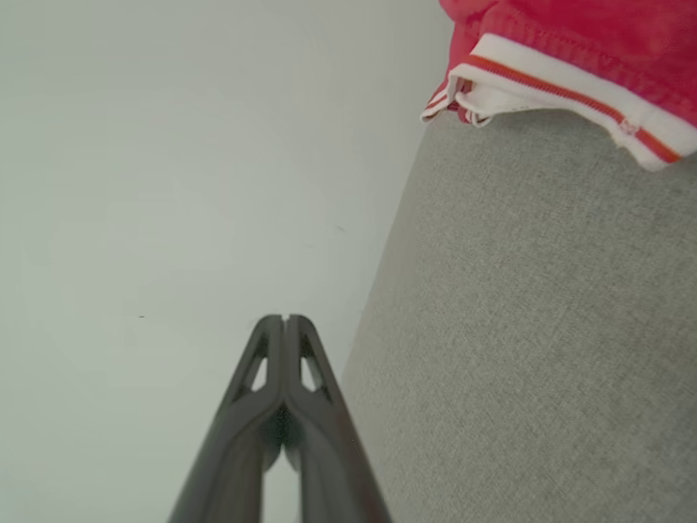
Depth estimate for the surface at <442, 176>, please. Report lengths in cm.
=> Depth: 33.8 cm.
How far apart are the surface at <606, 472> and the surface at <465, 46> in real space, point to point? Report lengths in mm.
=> Roughly 170 mm.
